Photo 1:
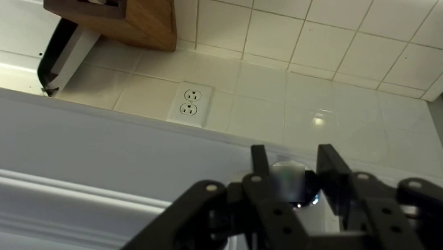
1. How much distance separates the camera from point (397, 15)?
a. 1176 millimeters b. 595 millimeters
b. 595 millimeters
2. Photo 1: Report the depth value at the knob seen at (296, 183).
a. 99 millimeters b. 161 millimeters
b. 161 millimeters
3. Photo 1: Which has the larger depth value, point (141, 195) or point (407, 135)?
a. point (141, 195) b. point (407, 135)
b. point (407, 135)
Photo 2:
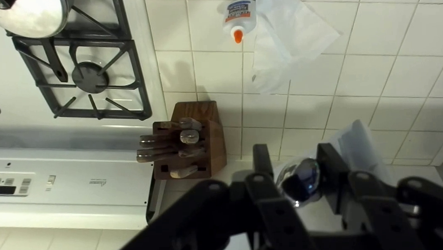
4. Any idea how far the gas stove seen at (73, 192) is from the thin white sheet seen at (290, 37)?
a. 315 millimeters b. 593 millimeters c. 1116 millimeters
b. 593 millimeters
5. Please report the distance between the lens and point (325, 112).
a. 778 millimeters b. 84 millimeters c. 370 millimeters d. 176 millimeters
a. 778 millimeters
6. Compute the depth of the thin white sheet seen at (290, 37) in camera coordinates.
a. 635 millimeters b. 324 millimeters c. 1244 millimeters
a. 635 millimeters
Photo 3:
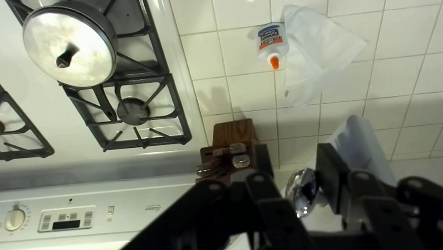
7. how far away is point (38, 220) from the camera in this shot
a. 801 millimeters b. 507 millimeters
a. 801 millimeters
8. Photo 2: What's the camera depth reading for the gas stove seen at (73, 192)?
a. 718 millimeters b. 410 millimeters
a. 718 millimeters
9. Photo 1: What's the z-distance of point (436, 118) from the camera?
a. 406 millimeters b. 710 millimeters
b. 710 millimeters
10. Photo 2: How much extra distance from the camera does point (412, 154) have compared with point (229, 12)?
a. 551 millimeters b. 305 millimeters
b. 305 millimeters
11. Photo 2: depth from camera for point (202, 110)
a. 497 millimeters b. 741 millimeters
b. 741 millimeters
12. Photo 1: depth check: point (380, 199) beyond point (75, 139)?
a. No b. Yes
a. No
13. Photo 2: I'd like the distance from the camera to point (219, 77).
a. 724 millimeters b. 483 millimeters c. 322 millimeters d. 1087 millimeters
a. 724 millimeters
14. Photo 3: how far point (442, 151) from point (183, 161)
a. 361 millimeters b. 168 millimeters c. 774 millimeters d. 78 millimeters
c. 774 millimeters
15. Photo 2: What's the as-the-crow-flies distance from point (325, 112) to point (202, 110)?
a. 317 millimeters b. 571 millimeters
a. 317 millimeters
